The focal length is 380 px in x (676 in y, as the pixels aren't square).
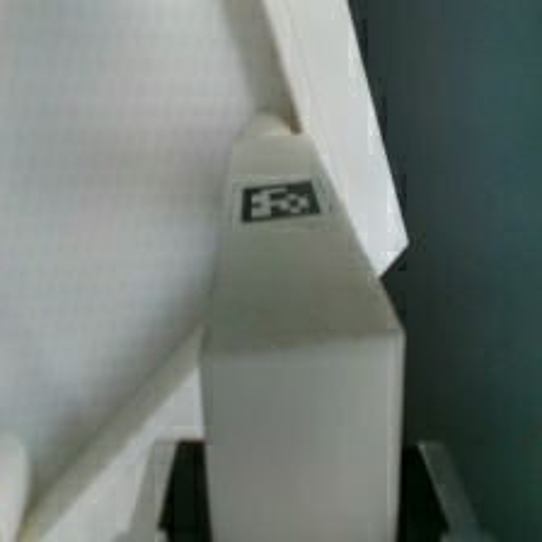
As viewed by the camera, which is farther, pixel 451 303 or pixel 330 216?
pixel 451 303

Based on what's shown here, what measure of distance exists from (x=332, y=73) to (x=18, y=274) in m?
0.15

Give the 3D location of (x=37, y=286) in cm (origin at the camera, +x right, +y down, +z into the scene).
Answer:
(-11.3, 0.5, 18.3)

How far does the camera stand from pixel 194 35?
0.17 metres

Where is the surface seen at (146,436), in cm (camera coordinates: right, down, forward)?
(-6.1, 4.5, 18.2)

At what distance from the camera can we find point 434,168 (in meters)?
0.20

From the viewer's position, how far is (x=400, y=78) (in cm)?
19.0

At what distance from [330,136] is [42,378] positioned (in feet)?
0.51

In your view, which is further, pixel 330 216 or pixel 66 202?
pixel 66 202

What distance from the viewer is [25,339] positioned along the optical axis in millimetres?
187

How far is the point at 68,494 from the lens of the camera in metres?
0.19

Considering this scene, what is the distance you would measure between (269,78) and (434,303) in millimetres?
119

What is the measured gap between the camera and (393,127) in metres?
0.19

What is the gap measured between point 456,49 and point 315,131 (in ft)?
0.28

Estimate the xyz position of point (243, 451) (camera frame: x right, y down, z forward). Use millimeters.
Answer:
(-5, 17, 62)

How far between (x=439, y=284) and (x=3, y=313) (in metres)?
0.23

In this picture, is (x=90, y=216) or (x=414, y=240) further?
(x=414, y=240)

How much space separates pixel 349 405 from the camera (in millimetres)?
62

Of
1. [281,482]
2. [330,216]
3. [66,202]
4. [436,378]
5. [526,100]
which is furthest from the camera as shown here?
[436,378]

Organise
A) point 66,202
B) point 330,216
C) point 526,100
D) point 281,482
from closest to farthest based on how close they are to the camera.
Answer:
point 281,482 < point 330,216 < point 66,202 < point 526,100

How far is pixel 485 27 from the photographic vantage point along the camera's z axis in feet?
0.63

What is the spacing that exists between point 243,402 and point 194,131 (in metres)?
0.13

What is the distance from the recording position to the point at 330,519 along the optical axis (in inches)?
2.61
